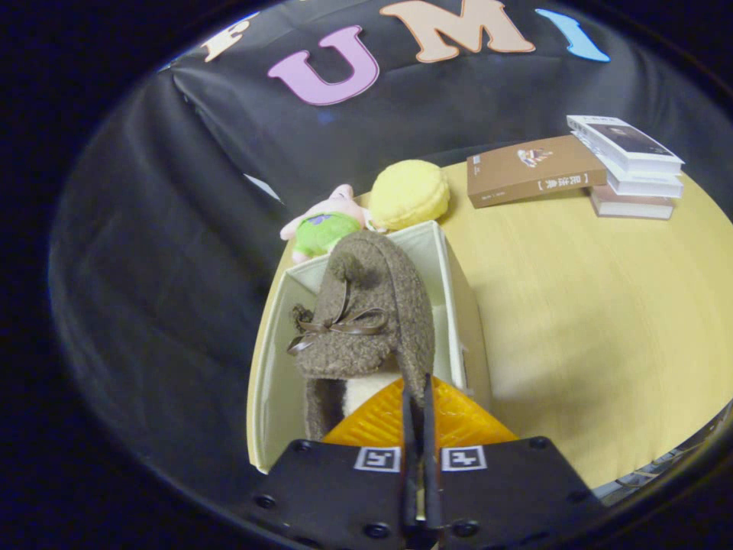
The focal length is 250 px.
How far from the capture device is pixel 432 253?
0.790ft

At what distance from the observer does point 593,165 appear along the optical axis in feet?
0.81

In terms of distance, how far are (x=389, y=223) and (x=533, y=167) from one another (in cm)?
29.5

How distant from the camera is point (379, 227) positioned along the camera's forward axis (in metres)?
0.48

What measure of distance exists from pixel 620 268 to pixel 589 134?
0.35 metres

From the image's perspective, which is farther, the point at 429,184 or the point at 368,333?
the point at 429,184

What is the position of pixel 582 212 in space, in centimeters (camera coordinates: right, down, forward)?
(35.2, -13.0, 29.3)

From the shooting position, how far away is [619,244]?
0.739 ft

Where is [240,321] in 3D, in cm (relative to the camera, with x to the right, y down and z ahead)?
(-37.4, 14.7, 65.7)

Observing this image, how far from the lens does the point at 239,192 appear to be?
0.73 m

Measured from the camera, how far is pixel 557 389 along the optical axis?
0.19m

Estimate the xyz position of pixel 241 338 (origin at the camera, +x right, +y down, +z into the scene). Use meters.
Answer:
(-0.370, 0.199, 0.639)

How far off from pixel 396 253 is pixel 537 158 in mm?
411

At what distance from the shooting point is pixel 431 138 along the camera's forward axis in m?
0.63

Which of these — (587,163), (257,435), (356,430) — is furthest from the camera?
(587,163)

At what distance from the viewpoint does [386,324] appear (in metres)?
0.15

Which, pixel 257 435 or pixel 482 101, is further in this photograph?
pixel 482 101

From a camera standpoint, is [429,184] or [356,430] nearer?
[356,430]

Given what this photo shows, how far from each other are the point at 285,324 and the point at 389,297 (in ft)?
0.54

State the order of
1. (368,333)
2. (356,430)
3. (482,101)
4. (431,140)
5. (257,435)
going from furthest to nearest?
(431,140) → (482,101) → (257,435) → (368,333) → (356,430)

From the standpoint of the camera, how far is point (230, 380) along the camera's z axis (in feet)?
1.80

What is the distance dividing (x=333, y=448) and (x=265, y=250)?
0.82 m

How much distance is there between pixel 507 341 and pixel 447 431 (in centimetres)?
22.7
